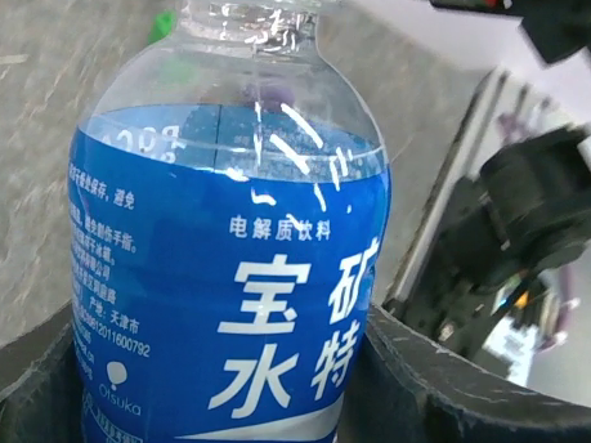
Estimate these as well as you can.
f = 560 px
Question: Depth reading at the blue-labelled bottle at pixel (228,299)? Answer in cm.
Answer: Depth: 7.8 cm.

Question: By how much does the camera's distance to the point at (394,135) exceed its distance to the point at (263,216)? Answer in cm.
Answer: Something like 50.9 cm.

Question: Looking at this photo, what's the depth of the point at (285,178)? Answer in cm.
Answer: Roughly 7.8 cm from the viewpoint.

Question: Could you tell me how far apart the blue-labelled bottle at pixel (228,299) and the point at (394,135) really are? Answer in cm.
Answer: 52.8 cm

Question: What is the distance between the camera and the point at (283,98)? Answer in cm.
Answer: The depth is 8.5 cm.

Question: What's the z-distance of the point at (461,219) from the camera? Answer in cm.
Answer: 53.7 cm.

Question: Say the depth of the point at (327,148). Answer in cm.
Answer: Roughly 8.5 cm.

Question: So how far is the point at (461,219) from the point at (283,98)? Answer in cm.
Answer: 47.8 cm or so.

